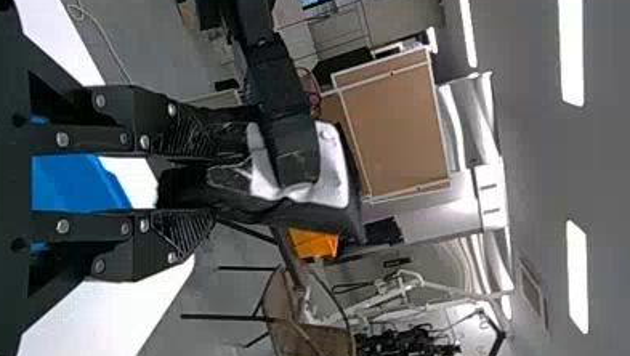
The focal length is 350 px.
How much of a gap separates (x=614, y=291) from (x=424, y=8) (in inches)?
182.39

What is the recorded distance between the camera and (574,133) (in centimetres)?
295.8

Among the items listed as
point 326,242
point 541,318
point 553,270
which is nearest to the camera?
point 326,242

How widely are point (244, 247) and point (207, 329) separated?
0.788m

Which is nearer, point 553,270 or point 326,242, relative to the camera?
point 326,242

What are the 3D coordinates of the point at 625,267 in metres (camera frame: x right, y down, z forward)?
(2.466, 0.707, 2.679)

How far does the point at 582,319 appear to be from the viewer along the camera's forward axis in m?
3.417

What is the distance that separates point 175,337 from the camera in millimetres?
1751

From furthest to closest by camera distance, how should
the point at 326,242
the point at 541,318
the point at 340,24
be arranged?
the point at 340,24
the point at 541,318
the point at 326,242

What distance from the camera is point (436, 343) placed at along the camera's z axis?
110.38 inches

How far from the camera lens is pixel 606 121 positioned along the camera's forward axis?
8.366 ft

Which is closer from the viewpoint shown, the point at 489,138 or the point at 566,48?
the point at 566,48

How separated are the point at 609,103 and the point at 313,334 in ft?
8.702

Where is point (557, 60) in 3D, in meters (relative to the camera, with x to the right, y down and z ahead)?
(2.154, -1.050, 3.036)

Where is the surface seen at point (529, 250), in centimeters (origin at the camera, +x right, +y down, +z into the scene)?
(271.2, 92.3, 430.0)

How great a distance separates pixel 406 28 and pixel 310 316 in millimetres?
4662

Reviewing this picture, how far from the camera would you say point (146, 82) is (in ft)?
6.843

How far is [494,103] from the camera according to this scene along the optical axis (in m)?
4.363

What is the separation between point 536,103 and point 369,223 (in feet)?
9.594

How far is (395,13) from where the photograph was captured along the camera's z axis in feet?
18.245

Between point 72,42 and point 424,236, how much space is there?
16.483ft

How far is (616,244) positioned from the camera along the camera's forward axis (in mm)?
2741

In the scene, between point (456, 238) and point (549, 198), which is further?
point (456, 238)
